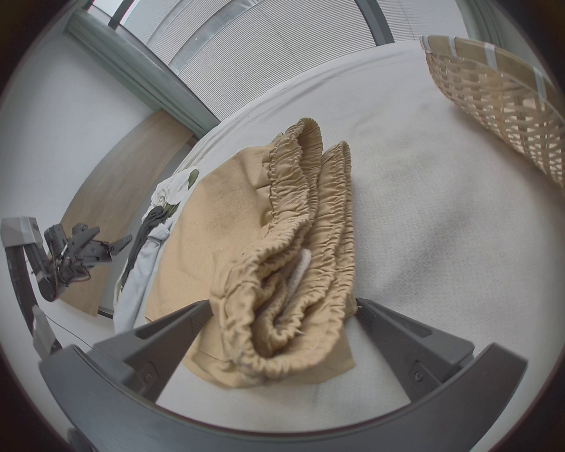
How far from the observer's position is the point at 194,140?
1.135 m

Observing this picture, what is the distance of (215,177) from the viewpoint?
0.207 meters

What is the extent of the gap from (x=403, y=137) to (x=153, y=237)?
0.520m

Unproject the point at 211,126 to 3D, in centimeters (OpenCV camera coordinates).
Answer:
(-58.7, -84.1, 106.3)

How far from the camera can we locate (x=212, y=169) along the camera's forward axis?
369 millimetres

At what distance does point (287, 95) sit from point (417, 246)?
510mm

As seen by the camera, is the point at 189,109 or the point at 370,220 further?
the point at 189,109

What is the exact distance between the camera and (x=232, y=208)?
161 mm

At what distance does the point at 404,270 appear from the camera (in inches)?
2.57

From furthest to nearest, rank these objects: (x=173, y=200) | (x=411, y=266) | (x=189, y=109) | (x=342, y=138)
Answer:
(x=189, y=109) > (x=173, y=200) > (x=342, y=138) > (x=411, y=266)

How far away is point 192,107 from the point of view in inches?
35.36

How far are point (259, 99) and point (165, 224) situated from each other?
0.748m

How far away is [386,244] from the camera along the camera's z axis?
0.077 meters

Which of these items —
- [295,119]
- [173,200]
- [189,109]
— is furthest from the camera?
[189,109]

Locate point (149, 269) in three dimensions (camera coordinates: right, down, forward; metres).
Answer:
(-0.344, 0.111, 0.312)

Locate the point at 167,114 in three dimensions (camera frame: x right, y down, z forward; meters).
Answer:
(-0.959, -0.942, 0.902)

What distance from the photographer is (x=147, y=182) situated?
778mm

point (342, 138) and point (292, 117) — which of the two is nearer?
point (342, 138)

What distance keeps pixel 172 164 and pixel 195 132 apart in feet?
1.205

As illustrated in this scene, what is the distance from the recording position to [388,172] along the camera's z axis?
9.6cm

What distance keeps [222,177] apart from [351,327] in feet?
0.684

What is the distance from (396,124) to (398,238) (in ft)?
0.401

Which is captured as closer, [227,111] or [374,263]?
[374,263]
